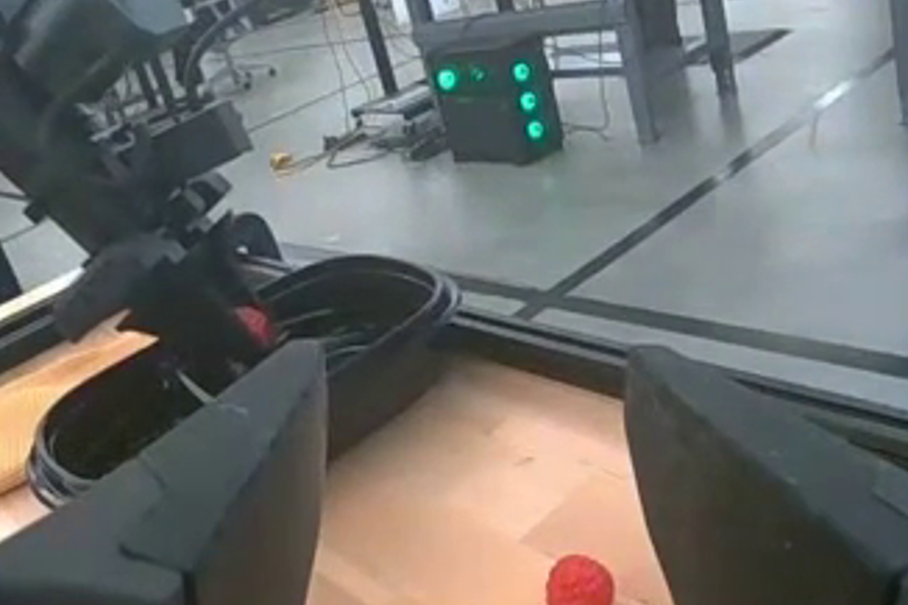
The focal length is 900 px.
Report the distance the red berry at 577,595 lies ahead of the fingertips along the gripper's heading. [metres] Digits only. 0.151
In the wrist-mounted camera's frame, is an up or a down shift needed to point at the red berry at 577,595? down
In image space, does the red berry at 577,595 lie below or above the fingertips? below
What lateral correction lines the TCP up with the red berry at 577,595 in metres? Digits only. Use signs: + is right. 0.050
